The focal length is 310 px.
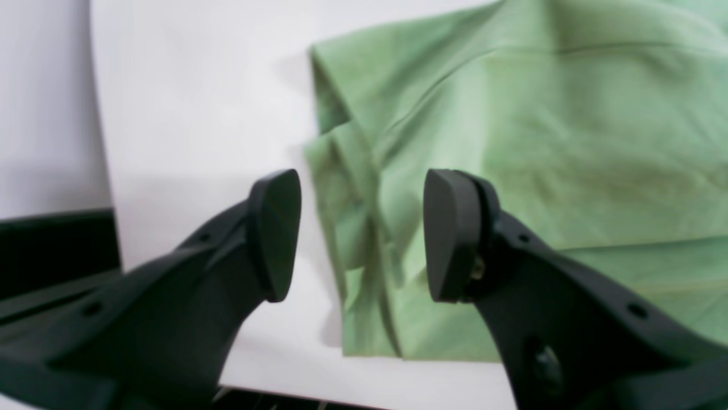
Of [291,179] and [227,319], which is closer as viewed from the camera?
[227,319]

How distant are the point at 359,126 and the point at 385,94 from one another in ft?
0.09

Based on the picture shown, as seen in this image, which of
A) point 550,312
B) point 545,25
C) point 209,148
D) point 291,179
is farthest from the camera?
point 209,148

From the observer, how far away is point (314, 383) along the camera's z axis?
23.3cm

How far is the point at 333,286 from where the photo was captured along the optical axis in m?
0.22

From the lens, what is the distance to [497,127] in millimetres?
182

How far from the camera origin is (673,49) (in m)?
0.15

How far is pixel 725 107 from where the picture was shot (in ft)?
0.50

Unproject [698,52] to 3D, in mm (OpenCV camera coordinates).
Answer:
(166, -79, 152)

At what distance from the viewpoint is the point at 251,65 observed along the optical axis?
0.23m

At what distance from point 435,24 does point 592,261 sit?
16.6 centimetres

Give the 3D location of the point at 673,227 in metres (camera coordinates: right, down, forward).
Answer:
(0.159, 0.010, 0.159)

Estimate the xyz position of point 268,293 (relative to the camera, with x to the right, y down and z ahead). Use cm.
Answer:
(-3.1, 2.6, 9.4)

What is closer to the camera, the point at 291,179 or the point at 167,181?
the point at 291,179

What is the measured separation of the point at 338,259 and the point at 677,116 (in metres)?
0.21

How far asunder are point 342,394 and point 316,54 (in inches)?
9.60

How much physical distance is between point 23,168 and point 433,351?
0.48 meters

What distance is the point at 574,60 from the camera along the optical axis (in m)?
0.17

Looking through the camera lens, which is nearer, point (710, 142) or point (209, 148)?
point (710, 142)

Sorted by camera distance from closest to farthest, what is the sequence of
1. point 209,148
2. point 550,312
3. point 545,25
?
point 550,312 < point 545,25 < point 209,148

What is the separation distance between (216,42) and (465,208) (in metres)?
0.25

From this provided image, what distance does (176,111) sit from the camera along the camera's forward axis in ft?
0.83

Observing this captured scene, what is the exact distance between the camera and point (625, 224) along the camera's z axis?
0.543ft
